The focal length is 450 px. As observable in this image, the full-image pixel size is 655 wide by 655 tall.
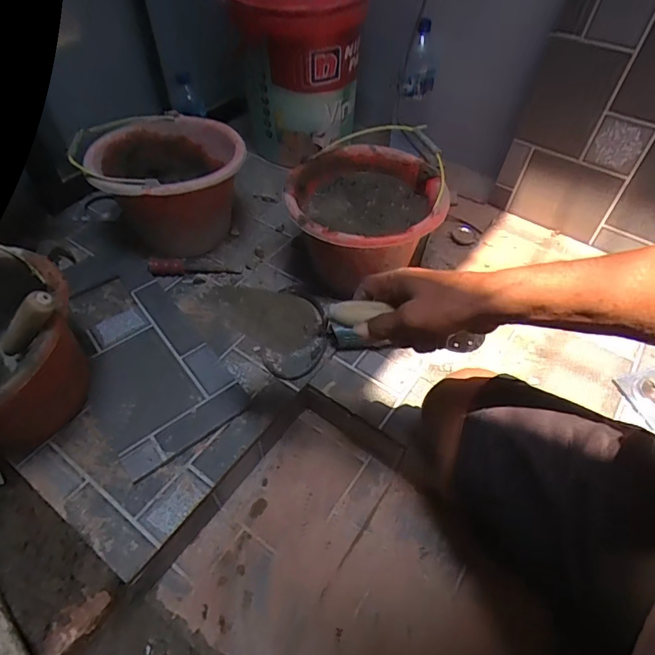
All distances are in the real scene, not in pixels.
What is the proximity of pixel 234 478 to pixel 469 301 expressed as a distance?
51.4cm

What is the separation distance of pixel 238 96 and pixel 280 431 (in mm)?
860

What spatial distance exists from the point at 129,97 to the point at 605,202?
108.1cm

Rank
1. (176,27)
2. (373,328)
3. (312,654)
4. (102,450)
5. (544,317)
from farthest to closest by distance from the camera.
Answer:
(176,27), (102,450), (312,654), (373,328), (544,317)

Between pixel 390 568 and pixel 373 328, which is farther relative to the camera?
pixel 390 568

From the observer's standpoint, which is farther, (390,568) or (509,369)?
(509,369)

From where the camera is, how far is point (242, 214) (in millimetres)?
1009

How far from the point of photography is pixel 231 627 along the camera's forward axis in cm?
62.2

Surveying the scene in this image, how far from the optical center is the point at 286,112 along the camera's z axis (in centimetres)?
106.7

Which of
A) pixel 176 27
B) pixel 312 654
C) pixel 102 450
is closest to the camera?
pixel 312 654

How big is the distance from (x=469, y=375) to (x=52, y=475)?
620 millimetres

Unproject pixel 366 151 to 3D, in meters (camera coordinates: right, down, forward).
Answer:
(0.078, -0.351, 0.900)

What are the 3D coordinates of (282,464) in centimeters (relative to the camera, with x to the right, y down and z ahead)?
(-7.6, 22.9, 75.7)

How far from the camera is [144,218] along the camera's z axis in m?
0.883

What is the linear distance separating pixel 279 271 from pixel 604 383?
63.5cm

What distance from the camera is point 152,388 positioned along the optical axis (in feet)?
2.477

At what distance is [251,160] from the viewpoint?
3.690 feet

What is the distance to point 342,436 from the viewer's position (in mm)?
771

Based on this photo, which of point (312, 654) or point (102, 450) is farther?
point (102, 450)

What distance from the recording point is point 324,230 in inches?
28.26

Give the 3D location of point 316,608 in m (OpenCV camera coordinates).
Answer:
(-0.016, 0.396, 0.636)

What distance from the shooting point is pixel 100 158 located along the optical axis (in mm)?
883

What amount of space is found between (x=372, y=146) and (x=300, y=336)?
54.2cm
